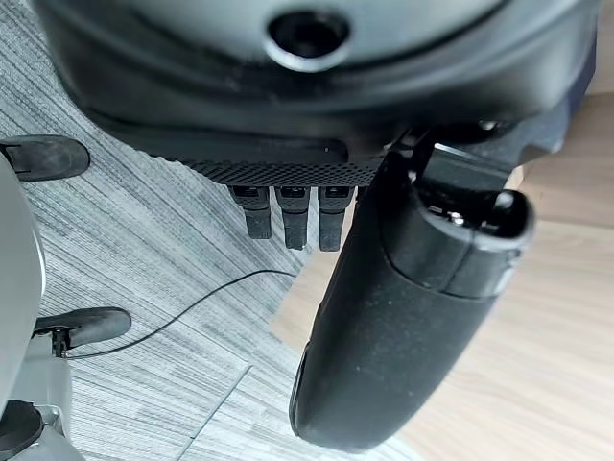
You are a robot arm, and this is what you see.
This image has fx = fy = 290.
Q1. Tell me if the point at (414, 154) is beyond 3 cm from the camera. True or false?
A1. true

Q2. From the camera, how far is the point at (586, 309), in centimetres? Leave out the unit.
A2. 36.0

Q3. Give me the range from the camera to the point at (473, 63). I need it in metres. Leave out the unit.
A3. 0.039

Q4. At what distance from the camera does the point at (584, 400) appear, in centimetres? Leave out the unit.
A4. 32.4

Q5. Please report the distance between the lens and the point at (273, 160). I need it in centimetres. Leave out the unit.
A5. 6.3

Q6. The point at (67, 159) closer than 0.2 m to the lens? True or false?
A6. false

